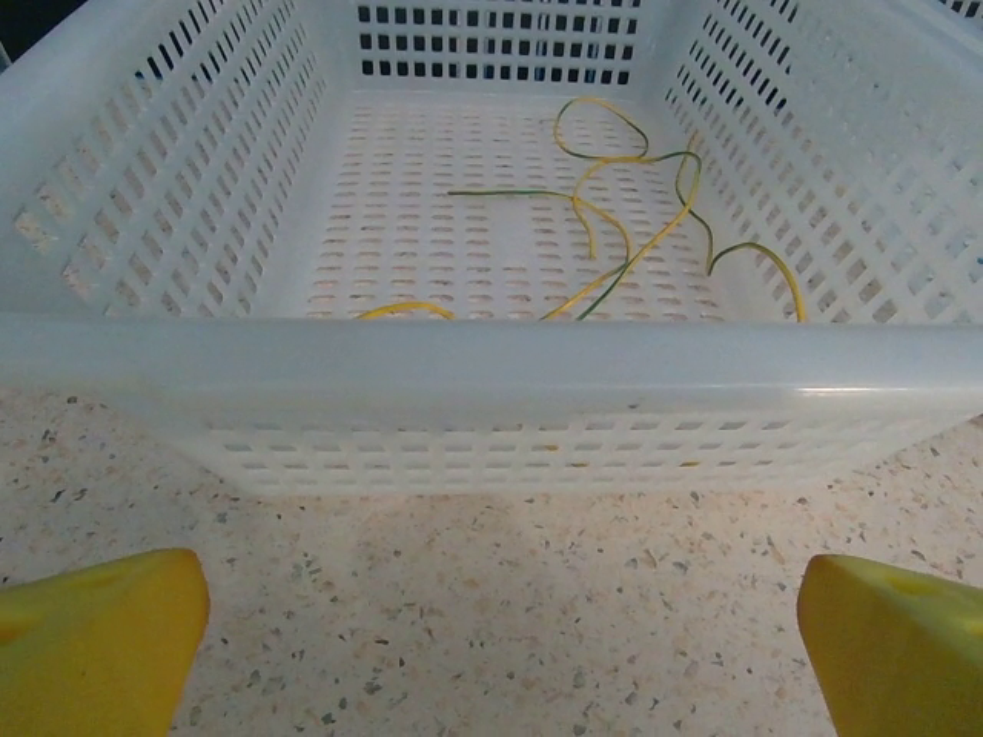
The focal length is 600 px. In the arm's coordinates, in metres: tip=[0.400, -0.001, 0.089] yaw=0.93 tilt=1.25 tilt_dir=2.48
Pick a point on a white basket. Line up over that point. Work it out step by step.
White basket: at (240, 165)
Spot straight below the gripper: (477, 718)
Error right in the picture ~ -0.101 m
Error up in the picture ~ 0.173 m
Picture right, in the arm's axes = (cos(yaw), sin(yaw)) = (cos(0.93), sin(0.93)) = (0.598, 0.802)
Picture up, in the arm's axes = (-sin(yaw), cos(yaw)) = (-0.802, 0.598)
Move = error right * picture right + error up * picture up = -0.101 * (0.598, 0.802) + 0.173 * (-0.802, 0.598) = (-0.199, 0.022) m
New position = tip + move = (0.400, -0.001) + (-0.199, 0.022) = (0.201, 0.021) m
Distance to move = sqrt((-0.199)**2 + 0.022**2) = 0.200 m
Lined up already (within 0.02 m)? 0.200 >= 0.02, so no
